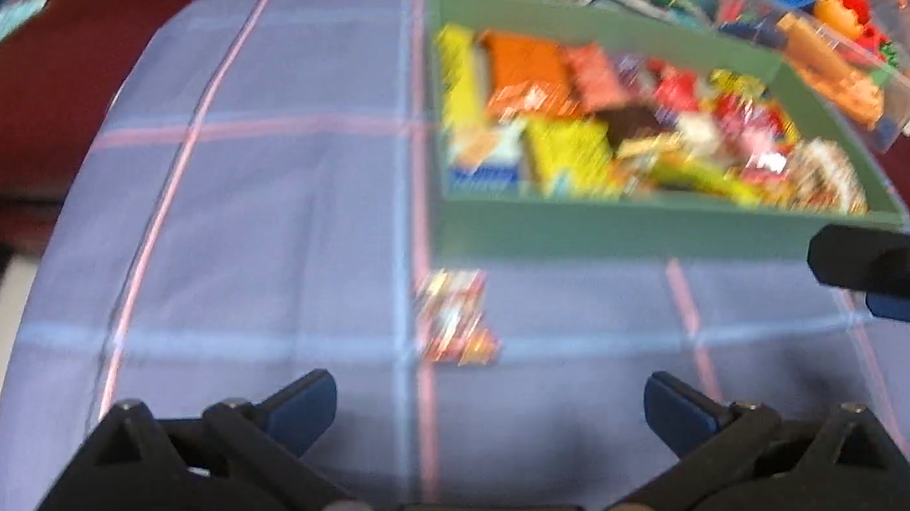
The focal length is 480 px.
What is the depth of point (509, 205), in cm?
22.8
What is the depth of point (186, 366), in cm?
20.0
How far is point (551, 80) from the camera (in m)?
0.348
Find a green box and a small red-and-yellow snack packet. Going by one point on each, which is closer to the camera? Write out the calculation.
Green box: at (613, 230), depth ≈ 25.2 cm
Small red-and-yellow snack packet: at (457, 319), depth ≈ 22.8 cm
Comparison: 22.8 < 25.2
Answer: small red-and-yellow snack packet
